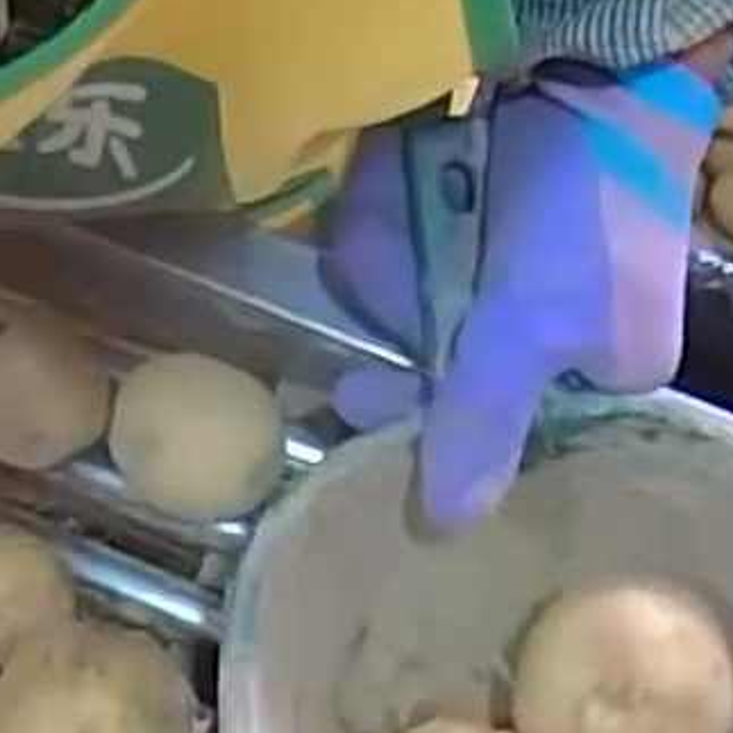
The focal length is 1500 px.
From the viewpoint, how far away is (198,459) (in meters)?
0.457

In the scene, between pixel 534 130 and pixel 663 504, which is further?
pixel 663 504

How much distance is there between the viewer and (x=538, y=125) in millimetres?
409

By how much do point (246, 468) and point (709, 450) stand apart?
0.136 m

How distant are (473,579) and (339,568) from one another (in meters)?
0.041

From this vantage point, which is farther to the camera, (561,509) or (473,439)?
(561,509)

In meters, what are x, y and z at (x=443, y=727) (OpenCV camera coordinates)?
(0.021, 0.098, 0.425)

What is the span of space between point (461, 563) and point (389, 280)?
91 mm

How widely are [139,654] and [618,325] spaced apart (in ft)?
0.533

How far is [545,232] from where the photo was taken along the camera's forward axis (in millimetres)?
400

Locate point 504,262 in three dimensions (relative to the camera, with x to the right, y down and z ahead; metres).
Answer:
(0.037, -0.028, 0.404)

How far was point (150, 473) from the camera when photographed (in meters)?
0.454

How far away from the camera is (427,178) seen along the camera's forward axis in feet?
1.412

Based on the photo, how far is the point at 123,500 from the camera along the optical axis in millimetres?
497

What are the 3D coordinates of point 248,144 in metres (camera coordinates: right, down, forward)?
(-0.028, -0.053, 0.357)

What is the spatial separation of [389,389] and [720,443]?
0.303 ft

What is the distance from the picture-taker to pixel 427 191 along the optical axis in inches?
16.92

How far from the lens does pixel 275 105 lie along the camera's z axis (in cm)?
34.5

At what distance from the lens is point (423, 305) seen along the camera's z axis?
42.8 cm

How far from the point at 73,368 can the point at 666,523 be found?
0.182m
